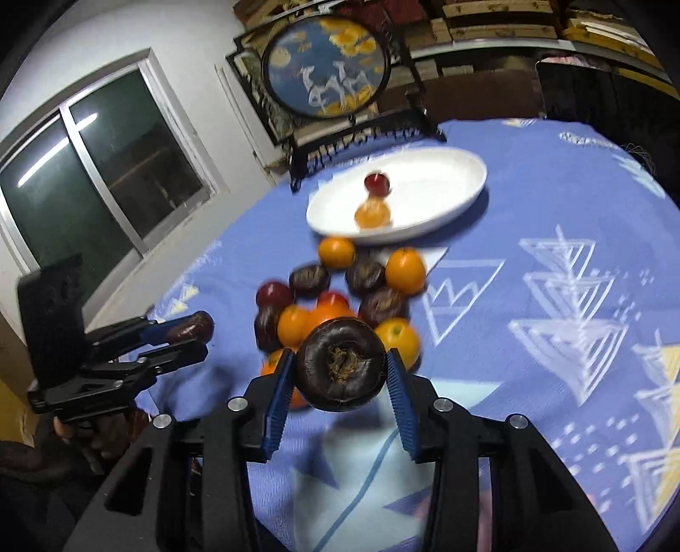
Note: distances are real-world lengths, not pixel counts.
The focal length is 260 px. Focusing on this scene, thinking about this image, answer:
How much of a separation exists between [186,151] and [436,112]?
138.3 cm

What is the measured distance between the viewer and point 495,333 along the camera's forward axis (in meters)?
0.164

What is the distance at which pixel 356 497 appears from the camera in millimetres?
111

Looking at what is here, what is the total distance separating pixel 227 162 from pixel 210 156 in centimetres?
11.5

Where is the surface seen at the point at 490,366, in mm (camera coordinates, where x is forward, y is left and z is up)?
(147, -98, -51)

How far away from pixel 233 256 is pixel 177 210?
1114 millimetres

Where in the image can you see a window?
(85, 178)

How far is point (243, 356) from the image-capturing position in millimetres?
246

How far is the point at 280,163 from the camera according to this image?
5.175 ft

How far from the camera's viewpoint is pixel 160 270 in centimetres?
110.4

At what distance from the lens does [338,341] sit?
4.56 inches

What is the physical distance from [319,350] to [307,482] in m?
0.089

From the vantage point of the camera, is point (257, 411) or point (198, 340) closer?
point (257, 411)

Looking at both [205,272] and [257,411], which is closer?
[257,411]

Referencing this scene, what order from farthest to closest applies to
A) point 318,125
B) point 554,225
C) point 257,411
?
1. point 318,125
2. point 554,225
3. point 257,411

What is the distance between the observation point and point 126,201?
96.0cm

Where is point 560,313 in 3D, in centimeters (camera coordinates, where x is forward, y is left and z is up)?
(14.5, -16.4, -1.8)

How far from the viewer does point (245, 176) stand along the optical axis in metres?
1.417
